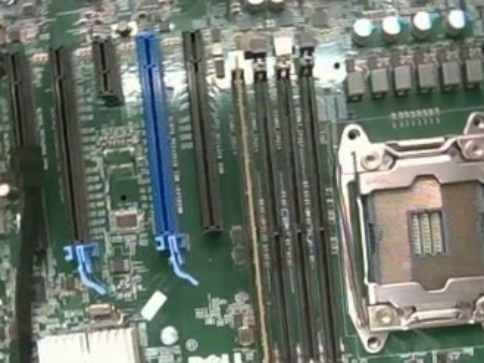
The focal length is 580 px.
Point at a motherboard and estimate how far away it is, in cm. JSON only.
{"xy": [336, 180], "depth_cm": 26.2}
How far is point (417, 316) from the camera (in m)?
0.259
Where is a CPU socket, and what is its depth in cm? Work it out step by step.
Position in the image: (427, 224)
Endpoints: (419, 140), (435, 324)
Span in the image = sqrt((435 - 419)**2 + (324 - 140)**2) = 185 px
True span ~ 8.3 cm
Distance = focal length * true span / span in the image = 580 * 8.3 / 185 = 26.0 cm
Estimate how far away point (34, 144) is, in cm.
26.6
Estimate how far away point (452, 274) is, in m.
0.259
